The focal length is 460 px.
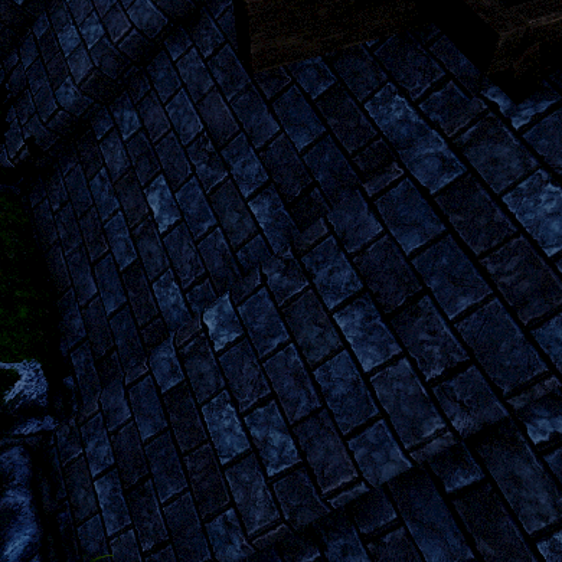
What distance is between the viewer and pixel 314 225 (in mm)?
1983

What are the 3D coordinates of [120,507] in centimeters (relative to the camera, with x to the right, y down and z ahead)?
(-75, 106, 218)

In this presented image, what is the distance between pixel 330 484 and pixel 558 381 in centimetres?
86

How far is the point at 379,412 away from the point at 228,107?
6.23ft

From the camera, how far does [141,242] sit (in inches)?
110

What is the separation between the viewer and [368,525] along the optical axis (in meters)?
1.78

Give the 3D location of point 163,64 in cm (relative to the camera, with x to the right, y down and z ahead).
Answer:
(-74, -138, 305)

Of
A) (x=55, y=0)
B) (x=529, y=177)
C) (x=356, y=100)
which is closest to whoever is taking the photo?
(x=529, y=177)

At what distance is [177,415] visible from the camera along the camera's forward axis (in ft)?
6.94

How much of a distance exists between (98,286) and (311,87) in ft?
5.66

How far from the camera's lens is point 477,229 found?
1594 millimetres

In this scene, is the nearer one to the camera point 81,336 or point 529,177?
point 529,177

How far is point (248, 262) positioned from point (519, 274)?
129 cm

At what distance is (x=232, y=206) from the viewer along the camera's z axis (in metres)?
2.49

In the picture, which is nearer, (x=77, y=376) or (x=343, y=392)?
(x=343, y=392)

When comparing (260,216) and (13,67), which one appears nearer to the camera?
(260,216)

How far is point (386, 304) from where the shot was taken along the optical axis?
1.71 metres

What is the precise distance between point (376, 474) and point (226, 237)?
1.41 m

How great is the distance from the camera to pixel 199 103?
2800 millimetres

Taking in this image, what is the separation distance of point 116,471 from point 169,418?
1.34 ft

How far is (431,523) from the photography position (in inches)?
65.3

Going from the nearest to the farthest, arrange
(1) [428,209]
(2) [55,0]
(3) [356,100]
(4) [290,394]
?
(1) [428,209] → (4) [290,394] → (3) [356,100] → (2) [55,0]

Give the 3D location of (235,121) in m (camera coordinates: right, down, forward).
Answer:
(-0.25, -0.88, 2.61)
